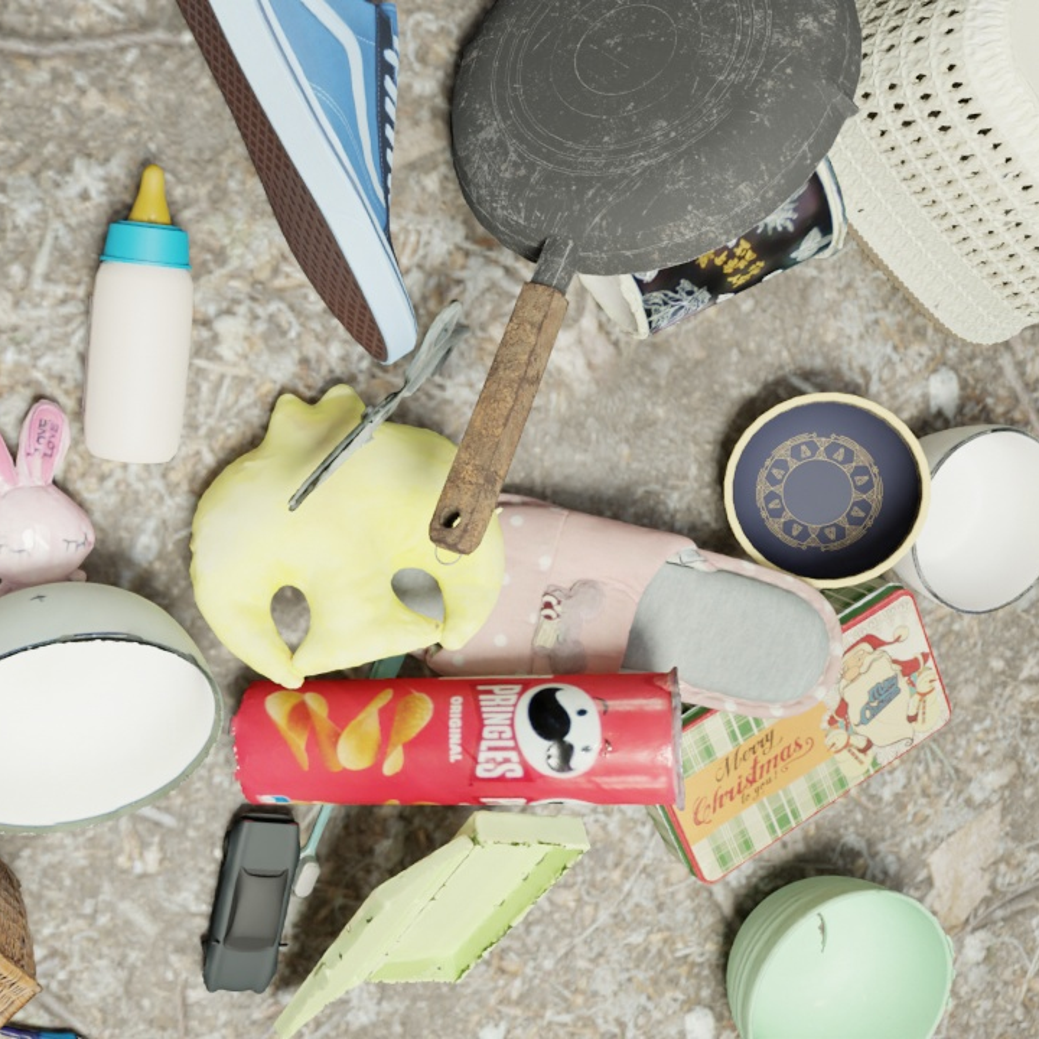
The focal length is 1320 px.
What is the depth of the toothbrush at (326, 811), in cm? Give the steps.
Edges: (388, 658), (293, 895)
True size across the line of sight: about 14.9 cm
Size in the image = sqrt((388 - 293)^2 + (895 - 658)^2) = 255 px
Distance = focal length * true size / size in the image = 1320 * 14.9 / 255 = 77.1 cm
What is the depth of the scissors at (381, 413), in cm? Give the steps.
Edges: (461, 303), (295, 510)
True size across the line of sight: about 13.7 cm
Size in the image = sqrt((461 - 295)^2 + (510 - 303)^2) = 265 px
Distance = focal length * true size / size in the image = 1320 * 13.7 / 265 = 68.2 cm
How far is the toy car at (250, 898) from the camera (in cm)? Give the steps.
Edges: (269, 806), (231, 991)
True size across the line of sight: about 10.9 cm
Size in the image = sqrt((269 - 231)^2 + (991 - 806)^2) = 189 px
Distance = focal length * true size / size in the image = 1320 * 10.9 / 189 = 76.1 cm
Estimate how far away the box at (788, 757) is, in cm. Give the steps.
Edges: (656, 827), (928, 641)
True size across the line of sight: about 20.8 cm
Size in the image = sqrt((928 - 656)^2 + (827 - 641)^2) = 330 px
Distance = focal length * true size / size in the image = 1320 * 20.8 / 330 = 83.2 cm
